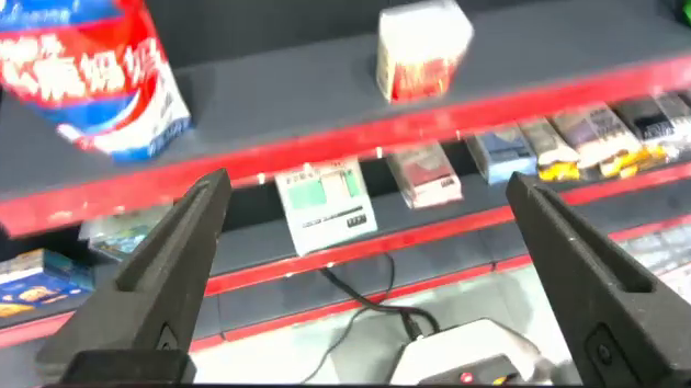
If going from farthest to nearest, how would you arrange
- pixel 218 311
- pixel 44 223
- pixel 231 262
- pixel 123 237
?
pixel 218 311 > pixel 231 262 > pixel 123 237 > pixel 44 223

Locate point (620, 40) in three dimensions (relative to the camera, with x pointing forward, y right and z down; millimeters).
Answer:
(446, 340, -191)

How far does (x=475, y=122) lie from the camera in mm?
420

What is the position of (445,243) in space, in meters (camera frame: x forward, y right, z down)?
(1.146, 0.318, 0.160)

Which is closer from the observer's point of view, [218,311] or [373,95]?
[373,95]

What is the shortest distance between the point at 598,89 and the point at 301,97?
0.357m

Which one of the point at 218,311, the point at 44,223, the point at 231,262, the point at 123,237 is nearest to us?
the point at 44,223

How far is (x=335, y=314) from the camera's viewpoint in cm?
115.2

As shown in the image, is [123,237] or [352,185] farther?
[352,185]

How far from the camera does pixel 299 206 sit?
27.58 inches

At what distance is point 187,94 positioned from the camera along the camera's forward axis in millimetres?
411

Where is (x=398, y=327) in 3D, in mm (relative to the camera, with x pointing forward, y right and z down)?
(1176, 174, 438)

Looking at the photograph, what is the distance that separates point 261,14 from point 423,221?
50.3 cm

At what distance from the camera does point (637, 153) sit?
0.823 meters

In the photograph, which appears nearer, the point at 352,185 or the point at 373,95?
the point at 373,95

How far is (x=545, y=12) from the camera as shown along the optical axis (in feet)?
1.538

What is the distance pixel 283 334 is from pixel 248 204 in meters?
0.559

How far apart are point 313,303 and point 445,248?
0.449 meters

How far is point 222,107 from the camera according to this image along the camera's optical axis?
0.402m

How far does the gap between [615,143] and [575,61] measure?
1.699 ft

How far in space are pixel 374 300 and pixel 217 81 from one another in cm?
84.2

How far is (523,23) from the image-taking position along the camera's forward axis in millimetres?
458

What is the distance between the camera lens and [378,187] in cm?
80.7
